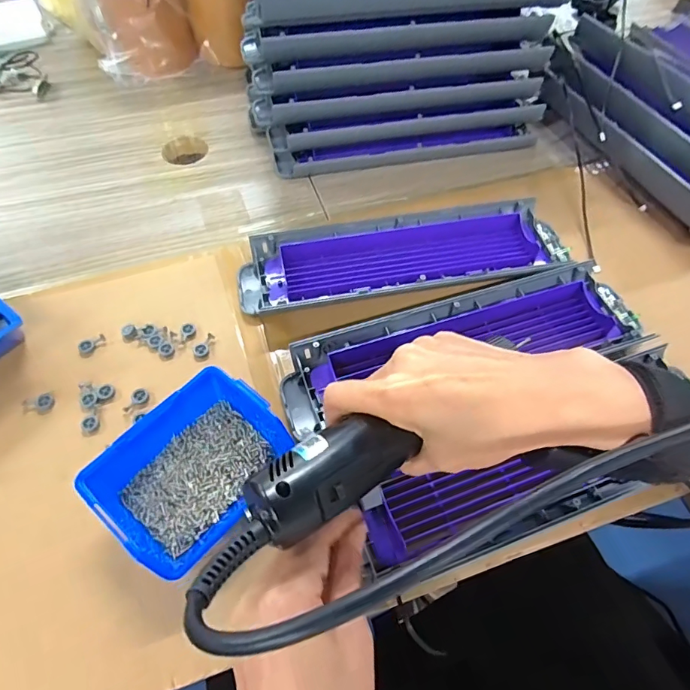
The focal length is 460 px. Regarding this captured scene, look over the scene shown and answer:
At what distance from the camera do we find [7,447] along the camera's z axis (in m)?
0.329

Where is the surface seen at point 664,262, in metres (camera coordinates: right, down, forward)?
(0.305, -0.078, 0.435)

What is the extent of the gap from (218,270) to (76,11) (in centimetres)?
44.2

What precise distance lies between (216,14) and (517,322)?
0.533 m

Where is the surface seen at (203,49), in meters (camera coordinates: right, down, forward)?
(-0.185, -0.385, 0.607)

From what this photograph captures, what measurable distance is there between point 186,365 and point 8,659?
0.685 ft

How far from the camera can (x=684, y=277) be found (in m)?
0.427

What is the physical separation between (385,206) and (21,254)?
35.8 cm

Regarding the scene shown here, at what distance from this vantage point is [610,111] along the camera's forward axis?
470 mm

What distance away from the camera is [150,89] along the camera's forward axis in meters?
0.611

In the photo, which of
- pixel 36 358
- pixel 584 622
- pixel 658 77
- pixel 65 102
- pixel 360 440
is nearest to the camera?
pixel 360 440

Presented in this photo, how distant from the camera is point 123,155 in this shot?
1.703 ft

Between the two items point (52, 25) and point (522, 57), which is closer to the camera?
point (522, 57)

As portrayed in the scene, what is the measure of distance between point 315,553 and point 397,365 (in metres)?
0.099

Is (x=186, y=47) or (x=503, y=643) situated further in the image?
(x=186, y=47)

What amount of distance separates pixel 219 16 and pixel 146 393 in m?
0.503

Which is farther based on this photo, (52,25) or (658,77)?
(52,25)

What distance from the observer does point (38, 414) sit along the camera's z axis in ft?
1.116

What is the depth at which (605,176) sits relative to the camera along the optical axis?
0.499 meters

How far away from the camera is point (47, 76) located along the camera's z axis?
61.5 cm

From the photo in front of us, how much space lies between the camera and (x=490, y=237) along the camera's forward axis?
0.420 meters

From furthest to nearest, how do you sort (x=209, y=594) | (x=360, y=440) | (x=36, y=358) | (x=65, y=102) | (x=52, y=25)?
1. (x=52, y=25)
2. (x=65, y=102)
3. (x=36, y=358)
4. (x=360, y=440)
5. (x=209, y=594)

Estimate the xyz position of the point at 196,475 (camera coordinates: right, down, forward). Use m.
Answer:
(-0.098, 0.086, 0.299)
